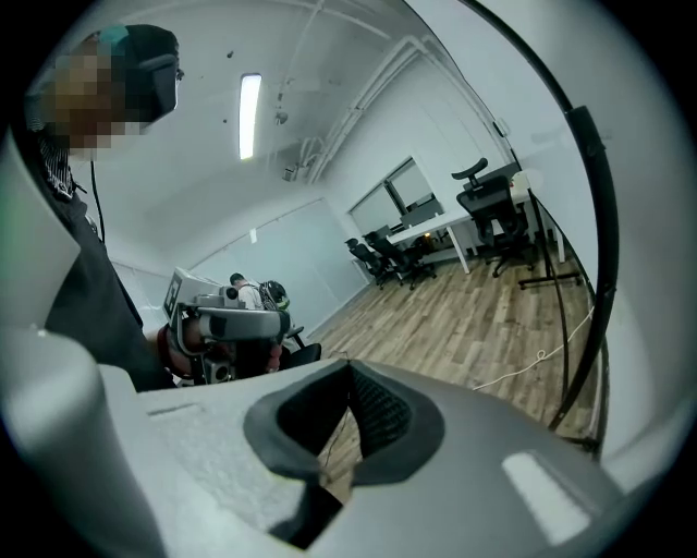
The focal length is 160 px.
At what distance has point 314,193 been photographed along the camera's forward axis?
3.798 meters

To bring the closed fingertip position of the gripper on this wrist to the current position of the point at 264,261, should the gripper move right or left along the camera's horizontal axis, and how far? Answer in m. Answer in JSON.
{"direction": "left", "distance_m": 1.792}

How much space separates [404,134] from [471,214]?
5.748 feet

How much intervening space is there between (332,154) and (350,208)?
132.4 centimetres

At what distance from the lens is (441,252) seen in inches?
122.44

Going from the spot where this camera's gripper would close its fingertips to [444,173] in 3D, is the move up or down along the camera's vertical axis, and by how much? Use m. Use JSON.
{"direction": "up", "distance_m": 1.674}

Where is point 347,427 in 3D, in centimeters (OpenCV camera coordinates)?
(-2.3, 123.2, 111.2)

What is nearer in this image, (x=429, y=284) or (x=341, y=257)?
(x=429, y=284)

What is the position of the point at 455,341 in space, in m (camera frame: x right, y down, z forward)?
(0.956, 0.553, 1.303)

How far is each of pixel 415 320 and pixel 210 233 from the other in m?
3.984

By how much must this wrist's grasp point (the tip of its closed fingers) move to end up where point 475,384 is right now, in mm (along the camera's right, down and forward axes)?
(872, 664, 763)

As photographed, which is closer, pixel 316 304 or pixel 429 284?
pixel 429 284

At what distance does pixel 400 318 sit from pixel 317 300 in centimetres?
202.4

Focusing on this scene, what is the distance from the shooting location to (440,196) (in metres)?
2.296

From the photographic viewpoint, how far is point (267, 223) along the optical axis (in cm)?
324.6

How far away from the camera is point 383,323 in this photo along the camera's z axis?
2310 mm

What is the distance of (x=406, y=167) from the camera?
8.102 ft

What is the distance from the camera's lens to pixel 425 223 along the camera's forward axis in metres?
2.515

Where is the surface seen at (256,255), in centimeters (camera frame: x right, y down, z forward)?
(-194.7, -52.5, 311.7)

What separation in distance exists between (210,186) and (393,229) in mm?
4150

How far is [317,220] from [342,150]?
1.670 metres

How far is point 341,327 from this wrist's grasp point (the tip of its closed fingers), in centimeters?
300.4

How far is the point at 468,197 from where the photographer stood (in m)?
1.374

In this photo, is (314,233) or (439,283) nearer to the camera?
(439,283)

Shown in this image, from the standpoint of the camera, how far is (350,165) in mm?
3098
